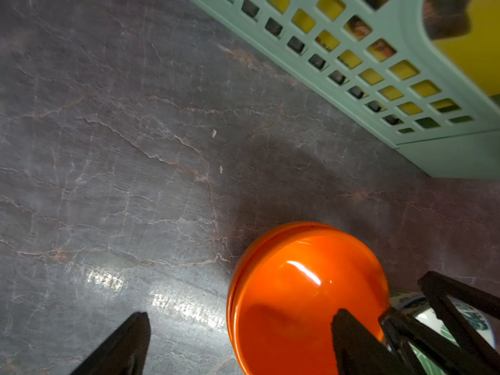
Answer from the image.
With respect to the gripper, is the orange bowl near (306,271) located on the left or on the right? Right.
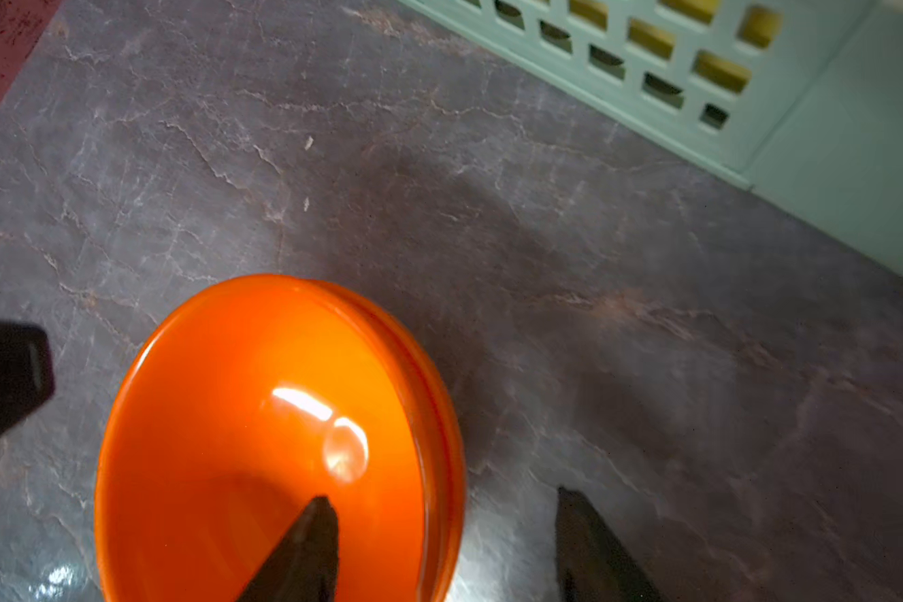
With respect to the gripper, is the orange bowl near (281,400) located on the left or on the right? Left.
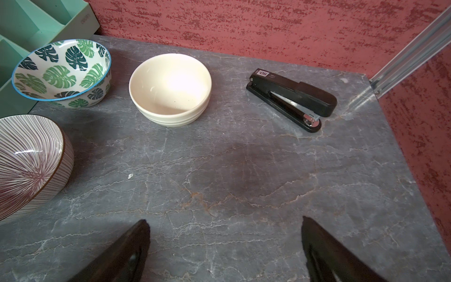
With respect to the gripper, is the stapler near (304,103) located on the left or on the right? Right.
